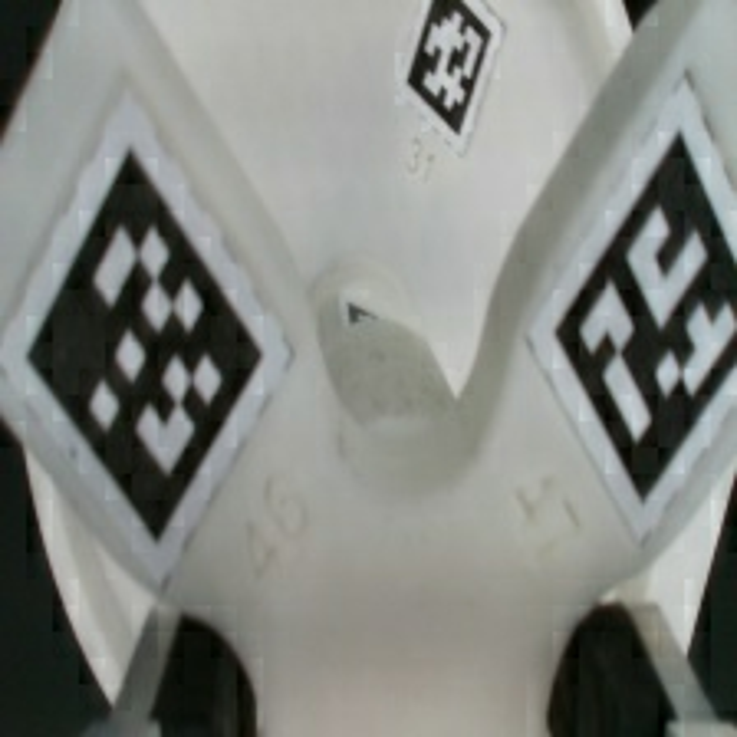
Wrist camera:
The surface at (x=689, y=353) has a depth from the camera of 6.2 cm.
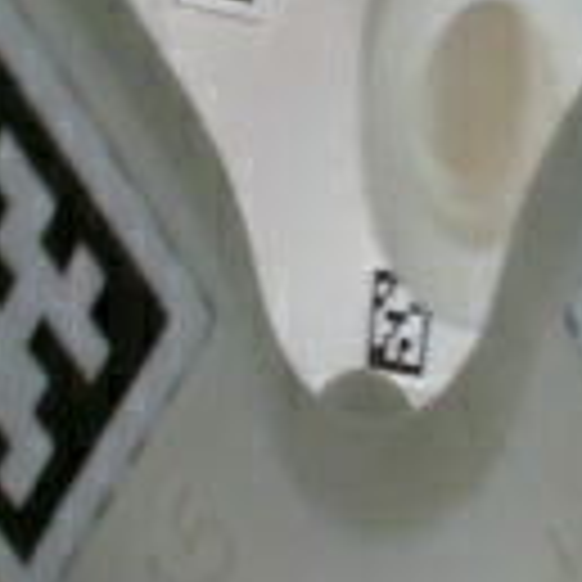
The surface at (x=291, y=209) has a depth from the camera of 22.5 cm.
